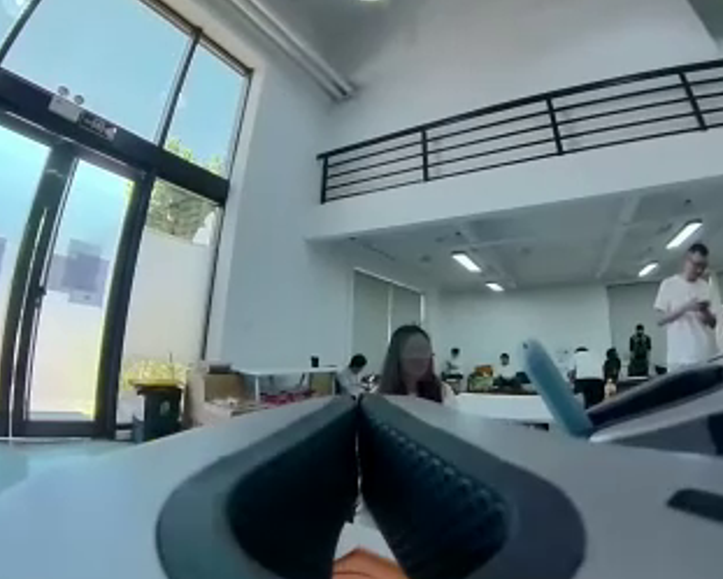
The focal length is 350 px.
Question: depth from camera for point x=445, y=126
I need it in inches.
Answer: 149.0 in.

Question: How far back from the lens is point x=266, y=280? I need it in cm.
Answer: 387.8 cm.

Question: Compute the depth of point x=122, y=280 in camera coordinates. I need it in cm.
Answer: 273.1 cm.

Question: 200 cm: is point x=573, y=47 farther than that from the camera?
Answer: Yep.

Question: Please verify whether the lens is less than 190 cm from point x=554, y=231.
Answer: Nope.

